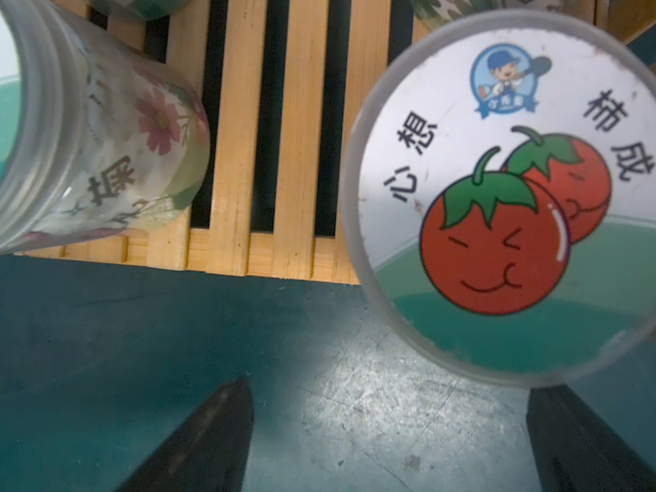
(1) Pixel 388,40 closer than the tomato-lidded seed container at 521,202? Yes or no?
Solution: no
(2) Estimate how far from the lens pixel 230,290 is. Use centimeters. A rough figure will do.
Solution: about 22 centimeters
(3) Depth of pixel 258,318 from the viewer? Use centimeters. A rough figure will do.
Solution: about 22 centimeters
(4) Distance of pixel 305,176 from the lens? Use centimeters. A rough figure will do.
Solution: about 19 centimeters
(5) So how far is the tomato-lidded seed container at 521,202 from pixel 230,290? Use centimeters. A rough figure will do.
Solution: about 17 centimeters
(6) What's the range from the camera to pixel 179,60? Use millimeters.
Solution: about 192 millimeters
